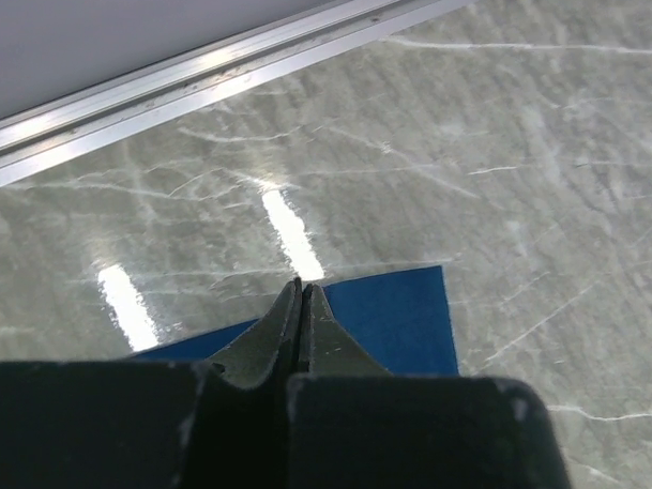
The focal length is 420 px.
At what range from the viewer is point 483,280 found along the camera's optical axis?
23.8 centimetres

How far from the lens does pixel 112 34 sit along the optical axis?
0.21 metres

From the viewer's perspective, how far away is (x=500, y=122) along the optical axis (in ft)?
0.82

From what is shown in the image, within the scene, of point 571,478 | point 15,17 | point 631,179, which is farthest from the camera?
point 631,179

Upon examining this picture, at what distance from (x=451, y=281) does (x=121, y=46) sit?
216mm

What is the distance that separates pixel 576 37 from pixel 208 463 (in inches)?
12.59

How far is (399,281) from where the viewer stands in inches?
8.98

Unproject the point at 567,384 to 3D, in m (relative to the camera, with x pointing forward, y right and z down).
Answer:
(0.243, 0.141, 0.082)

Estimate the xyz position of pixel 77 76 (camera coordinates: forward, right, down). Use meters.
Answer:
(0.214, -0.129, -0.087)

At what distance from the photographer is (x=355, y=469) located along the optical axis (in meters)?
0.03

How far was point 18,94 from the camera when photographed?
207 millimetres

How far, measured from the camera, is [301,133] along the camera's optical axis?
0.23 metres

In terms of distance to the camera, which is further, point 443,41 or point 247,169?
point 443,41

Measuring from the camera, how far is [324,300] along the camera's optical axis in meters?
0.13

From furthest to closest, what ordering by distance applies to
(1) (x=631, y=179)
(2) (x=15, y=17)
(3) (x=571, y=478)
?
(1) (x=631, y=179)
(3) (x=571, y=478)
(2) (x=15, y=17)

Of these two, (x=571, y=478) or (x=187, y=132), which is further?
(x=571, y=478)

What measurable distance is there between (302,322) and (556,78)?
9.68 inches

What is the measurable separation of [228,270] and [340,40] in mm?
143

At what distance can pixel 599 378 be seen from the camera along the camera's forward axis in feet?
0.81

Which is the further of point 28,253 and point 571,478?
point 571,478

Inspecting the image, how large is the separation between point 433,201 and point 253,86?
117mm

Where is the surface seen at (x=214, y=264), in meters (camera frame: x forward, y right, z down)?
(0.211, -0.056, 0.010)

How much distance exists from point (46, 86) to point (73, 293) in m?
0.11
